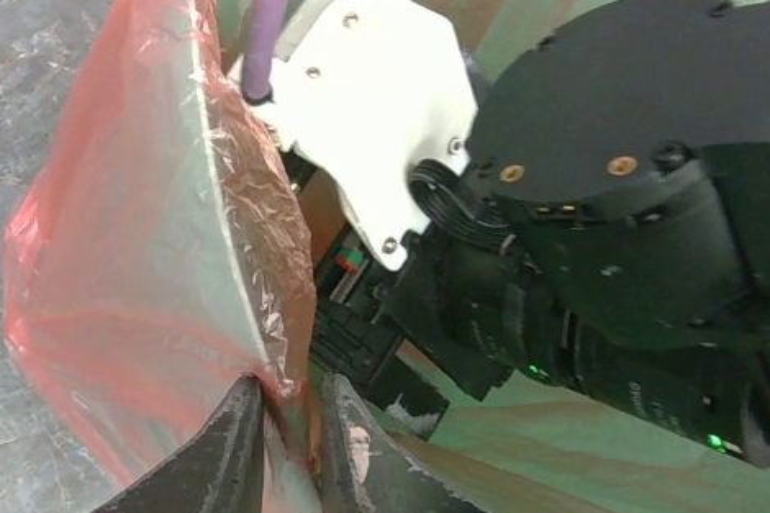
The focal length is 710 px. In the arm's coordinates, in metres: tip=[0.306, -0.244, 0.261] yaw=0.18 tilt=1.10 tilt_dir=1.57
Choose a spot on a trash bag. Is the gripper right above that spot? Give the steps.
Trash bag: at (156, 236)
Going straight down, the gripper lands at: (290, 392)
Gap right in the picture ≈ -0.027 m
Gap up in the picture ≈ 0.034 m
Picture right, in the arm's axes = (cos(yaw), sin(yaw)) = (cos(0.18), sin(0.18)) = (0.984, 0.179)
Picture up, in the arm's axes = (-sin(yaw), cos(yaw)) = (-0.179, 0.984)
Move = gap right · picture right + gap up · picture up = -0.027 · (0.984, 0.179) + 0.034 · (-0.179, 0.984) = (-0.033, 0.029) m
Target = tip + move = (0.306, -0.244) + (-0.033, 0.029) = (0.273, -0.215) m
Distance to move = √((-0.033)² + 0.029²) = 0.044 m
Lined up (within 0.02 m)? 0.044 ≥ 0.02, so no
